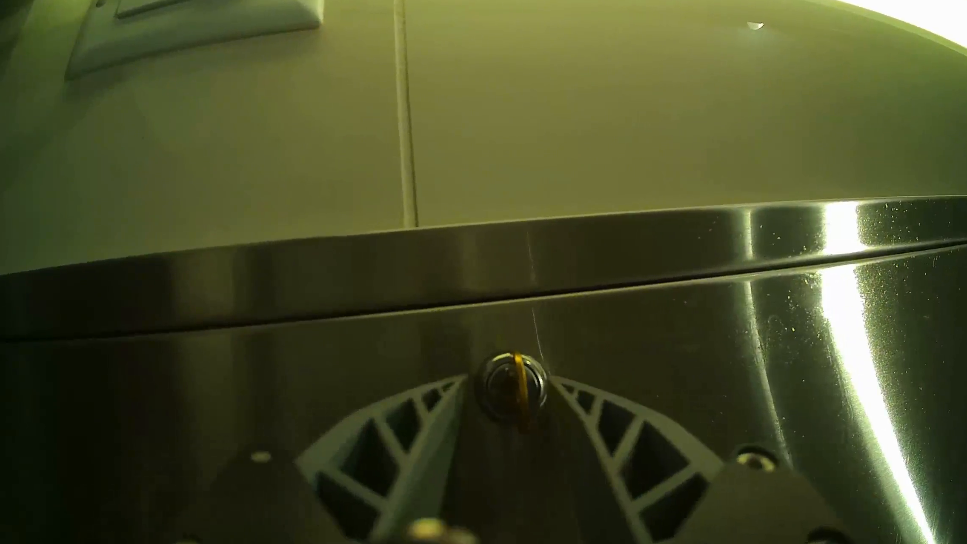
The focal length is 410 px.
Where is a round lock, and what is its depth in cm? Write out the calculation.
Position in the image: (511, 384)
Endpoints: (503, 421), (518, 353)
Apparent size = √((518 − 503)² + (421 − 353)²) = 70 px
Real size ≈ 2.1 cm
Distance = focal length × real size / apparent size = 410 × 2.1 / 70 = 12.3 cm
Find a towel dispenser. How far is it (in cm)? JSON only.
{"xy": [739, 382], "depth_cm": 13.6}
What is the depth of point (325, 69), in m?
0.144
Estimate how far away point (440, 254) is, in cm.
13.2
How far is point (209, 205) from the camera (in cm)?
13.0
